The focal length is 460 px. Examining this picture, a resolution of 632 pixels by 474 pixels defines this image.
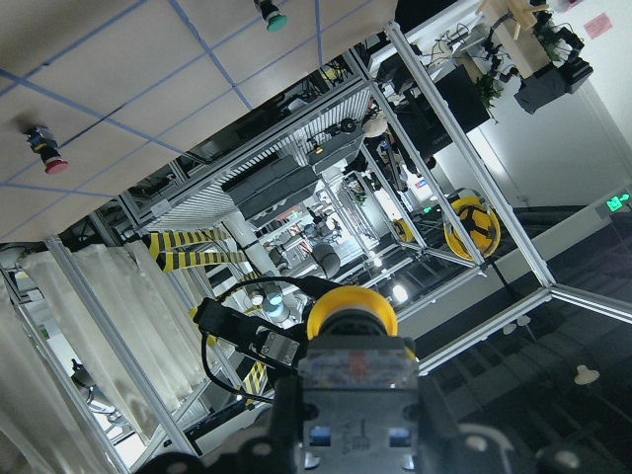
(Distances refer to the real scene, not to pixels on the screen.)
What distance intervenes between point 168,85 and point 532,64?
170.6 centimetres

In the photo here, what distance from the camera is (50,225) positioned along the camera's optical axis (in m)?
1.289

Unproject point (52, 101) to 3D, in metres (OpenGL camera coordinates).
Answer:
(-0.431, 0.223, -0.741)

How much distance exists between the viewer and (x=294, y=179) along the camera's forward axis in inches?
86.47

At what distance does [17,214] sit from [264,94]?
0.698m

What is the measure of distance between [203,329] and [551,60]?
2.136 metres

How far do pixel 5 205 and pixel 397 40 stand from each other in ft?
3.556

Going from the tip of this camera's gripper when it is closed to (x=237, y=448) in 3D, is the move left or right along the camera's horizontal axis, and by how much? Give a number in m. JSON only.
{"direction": "left", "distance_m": 0.033}

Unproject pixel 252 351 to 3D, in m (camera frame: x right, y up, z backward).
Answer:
(-0.056, -0.095, -0.387)

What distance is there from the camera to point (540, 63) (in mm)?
1996

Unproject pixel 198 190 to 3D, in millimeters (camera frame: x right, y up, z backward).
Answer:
(-520, 212, -1989)

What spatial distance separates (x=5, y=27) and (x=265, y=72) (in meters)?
0.680

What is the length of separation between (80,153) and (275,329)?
0.793 metres

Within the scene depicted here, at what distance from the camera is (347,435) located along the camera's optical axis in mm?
135

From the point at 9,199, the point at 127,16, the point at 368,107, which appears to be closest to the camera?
the point at 127,16

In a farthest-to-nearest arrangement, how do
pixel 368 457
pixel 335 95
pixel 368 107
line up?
1. pixel 368 107
2. pixel 335 95
3. pixel 368 457

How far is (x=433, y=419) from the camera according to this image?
124 millimetres

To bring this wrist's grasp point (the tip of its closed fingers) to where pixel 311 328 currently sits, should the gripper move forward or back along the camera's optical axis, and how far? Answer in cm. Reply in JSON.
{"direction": "forward", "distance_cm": 3.9}

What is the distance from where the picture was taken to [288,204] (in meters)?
2.438

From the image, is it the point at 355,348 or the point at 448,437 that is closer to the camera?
the point at 448,437

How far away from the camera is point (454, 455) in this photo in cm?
10.9

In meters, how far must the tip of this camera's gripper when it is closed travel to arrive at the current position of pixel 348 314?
0.037

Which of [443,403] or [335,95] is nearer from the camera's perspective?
[443,403]

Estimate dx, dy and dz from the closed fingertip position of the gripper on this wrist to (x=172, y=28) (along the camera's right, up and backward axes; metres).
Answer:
(-0.250, 0.400, -0.584)

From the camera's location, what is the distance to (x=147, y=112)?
38.43 inches

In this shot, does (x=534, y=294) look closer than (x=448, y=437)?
No

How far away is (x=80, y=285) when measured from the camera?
4.769 feet
